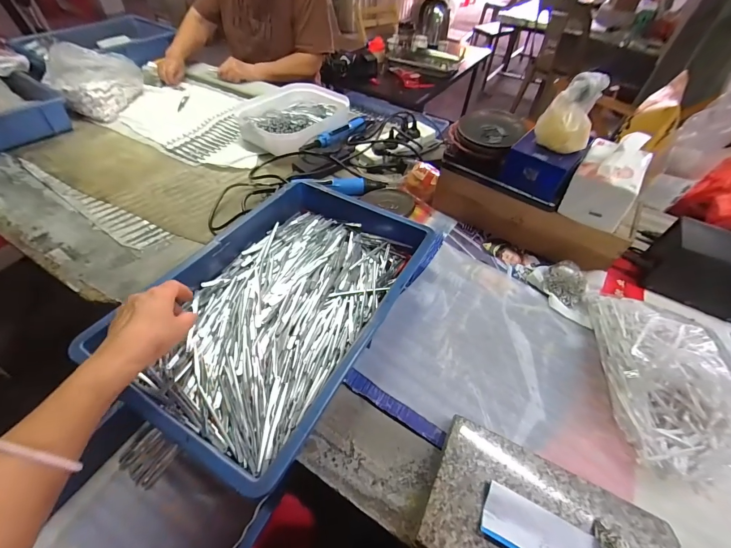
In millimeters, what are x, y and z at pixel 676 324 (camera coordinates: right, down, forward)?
(411, 67, 430)

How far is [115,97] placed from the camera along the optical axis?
90.2 cm

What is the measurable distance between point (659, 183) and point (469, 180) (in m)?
0.468

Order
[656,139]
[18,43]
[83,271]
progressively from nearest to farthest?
[83,271] → [656,139] → [18,43]

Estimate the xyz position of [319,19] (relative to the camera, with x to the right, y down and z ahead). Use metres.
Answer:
(-0.157, -0.860, 1.096)

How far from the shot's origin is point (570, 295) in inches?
21.55

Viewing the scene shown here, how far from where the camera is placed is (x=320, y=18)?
43.12 inches

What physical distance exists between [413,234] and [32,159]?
2.958 feet

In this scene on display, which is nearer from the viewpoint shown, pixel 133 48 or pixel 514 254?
pixel 514 254

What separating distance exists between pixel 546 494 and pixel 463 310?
25.9cm

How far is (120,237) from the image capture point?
23.51 inches

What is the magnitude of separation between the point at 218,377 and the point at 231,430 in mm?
67

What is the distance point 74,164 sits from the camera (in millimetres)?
746

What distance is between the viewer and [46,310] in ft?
3.910

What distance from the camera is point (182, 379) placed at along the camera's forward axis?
1.318 feet

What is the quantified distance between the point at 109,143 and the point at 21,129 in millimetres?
184

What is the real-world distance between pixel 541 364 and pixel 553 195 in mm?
269

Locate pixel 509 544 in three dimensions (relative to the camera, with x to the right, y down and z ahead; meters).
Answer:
(0.135, 0.255, 0.305)

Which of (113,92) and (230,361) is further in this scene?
(113,92)

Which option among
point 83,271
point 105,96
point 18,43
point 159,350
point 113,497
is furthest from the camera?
point 18,43

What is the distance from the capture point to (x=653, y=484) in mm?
374

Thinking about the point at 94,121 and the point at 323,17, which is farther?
the point at 323,17

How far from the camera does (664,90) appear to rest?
2.595ft
